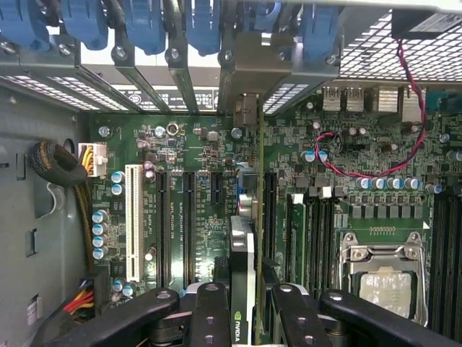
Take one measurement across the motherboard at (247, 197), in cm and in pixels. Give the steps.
Actual size ≈ 27.6 cm
Edge pixels: (93, 187), (438, 210)
Size in the image = √((438 - 93)² + (210 - 187)²) = 346 px
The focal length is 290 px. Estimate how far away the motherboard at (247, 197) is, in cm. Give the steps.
Distance = focal length × actual size / size in the image = 290 × 27.6 / 346 = 23.1 cm
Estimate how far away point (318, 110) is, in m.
0.217
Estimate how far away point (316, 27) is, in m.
0.097
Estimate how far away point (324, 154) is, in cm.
22.2
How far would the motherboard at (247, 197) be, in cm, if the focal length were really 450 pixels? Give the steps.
Distance = focal length × actual size / size in the image = 450 × 27.6 / 346 = 35.9 cm
